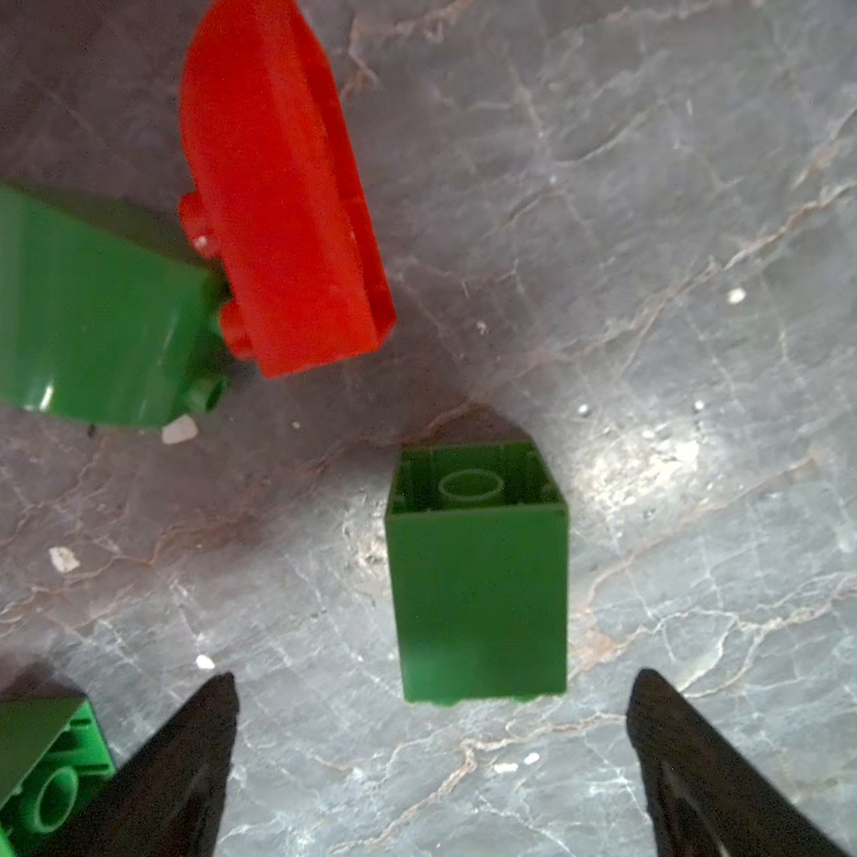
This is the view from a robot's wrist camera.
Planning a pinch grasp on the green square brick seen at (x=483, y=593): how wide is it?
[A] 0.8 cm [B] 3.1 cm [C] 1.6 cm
[B]

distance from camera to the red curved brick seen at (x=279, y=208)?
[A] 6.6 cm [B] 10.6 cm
[A]

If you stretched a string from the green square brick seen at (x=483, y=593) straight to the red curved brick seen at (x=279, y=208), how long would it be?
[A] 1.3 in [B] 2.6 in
[B]

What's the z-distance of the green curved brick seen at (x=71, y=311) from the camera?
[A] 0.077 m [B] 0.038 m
[A]

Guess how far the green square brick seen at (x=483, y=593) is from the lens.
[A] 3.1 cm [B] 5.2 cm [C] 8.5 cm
[C]

